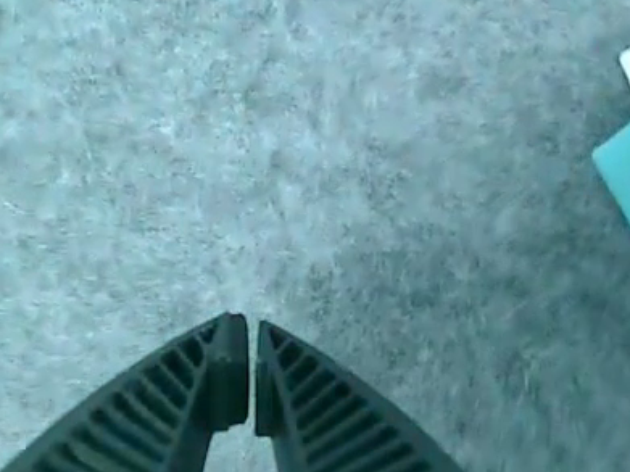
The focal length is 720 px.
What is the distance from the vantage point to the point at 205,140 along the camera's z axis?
7.91 inches

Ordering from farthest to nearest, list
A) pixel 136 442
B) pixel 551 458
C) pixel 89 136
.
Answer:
pixel 89 136
pixel 551 458
pixel 136 442

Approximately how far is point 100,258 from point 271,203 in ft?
0.16

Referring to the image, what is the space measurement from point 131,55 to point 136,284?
6.8cm

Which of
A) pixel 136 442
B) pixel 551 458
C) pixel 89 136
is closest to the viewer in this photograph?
pixel 136 442

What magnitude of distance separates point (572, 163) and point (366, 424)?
0.12 metres

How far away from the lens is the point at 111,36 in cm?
21.2

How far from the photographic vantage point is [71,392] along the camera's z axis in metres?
0.18

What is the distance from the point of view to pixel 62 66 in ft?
0.69

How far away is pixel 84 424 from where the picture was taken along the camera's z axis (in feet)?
0.33

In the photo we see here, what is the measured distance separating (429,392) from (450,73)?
8.8 centimetres

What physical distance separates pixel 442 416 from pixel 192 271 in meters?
0.07

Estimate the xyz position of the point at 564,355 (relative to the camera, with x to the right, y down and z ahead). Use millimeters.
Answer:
(61, 29, 181)

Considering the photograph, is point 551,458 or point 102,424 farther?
point 551,458

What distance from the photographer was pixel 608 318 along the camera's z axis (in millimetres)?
183

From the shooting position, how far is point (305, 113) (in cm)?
20.2

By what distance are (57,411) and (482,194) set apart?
0.12m

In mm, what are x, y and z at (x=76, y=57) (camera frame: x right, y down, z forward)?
(-70, -52, 210)

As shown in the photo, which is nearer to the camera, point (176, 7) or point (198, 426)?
point (198, 426)

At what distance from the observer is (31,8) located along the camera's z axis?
0.707 feet

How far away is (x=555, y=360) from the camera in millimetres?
181

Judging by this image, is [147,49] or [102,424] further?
[147,49]

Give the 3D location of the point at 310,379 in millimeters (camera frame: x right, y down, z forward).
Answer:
(-1, 23, 115)
